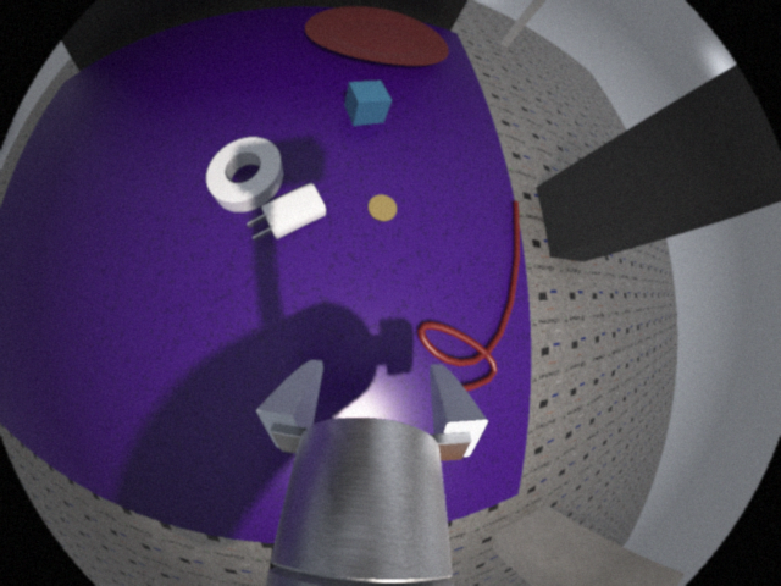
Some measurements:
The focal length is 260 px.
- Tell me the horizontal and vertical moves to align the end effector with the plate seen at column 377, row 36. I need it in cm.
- left: 1.3 cm and up: 33.8 cm
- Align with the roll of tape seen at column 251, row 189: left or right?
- left
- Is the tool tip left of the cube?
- no
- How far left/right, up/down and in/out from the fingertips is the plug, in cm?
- left: 6.5 cm, up: 8.7 cm and forward: 6.4 cm
